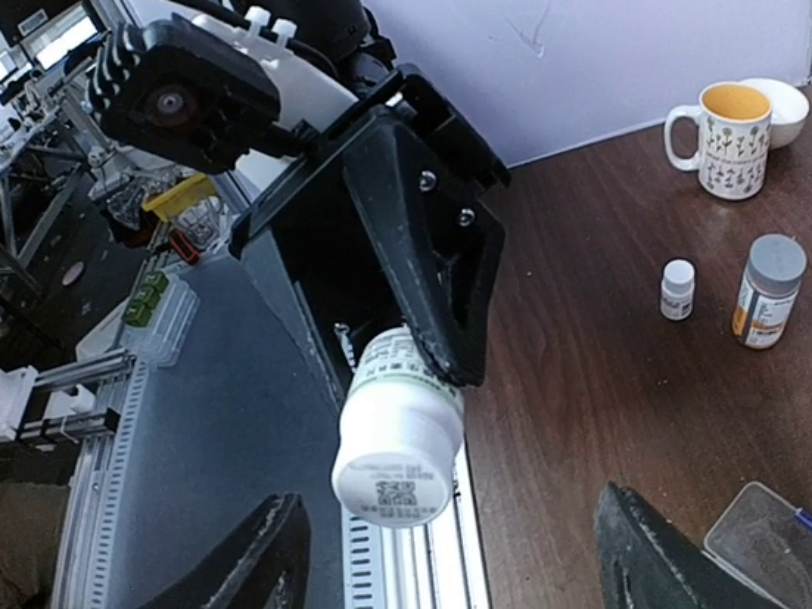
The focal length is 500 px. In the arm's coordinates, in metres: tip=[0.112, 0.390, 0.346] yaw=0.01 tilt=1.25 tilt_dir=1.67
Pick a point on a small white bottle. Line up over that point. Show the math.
Small white bottle: at (680, 270)
Where the gripper would land: (451, 518)
Offset right in the picture ≈ 0.155 m
Offset up in the picture ≈ 0.273 m
Picture right, in the arm's axes = (cos(yaw), sin(yaw)) = (cos(0.01), sin(0.01)) = (1.000, 0.010)
Picture up, in the arm's axes = (-sin(yaw), cos(yaw)) = (-0.010, 1.000)
Move = offset right * picture right + offset up * picture up = 0.155 * (1.000, 0.010) + 0.273 * (-0.010, 1.000) = (0.152, 0.275) m
New position = tip + move = (0.112, 0.390) + (0.152, 0.275) = (0.264, 0.665) m
Distance to move = sqrt(0.152^2 + 0.275^2) = 0.314 m
Lined up to begin with (within 0.02 m)? 0.314 >= 0.02, so no
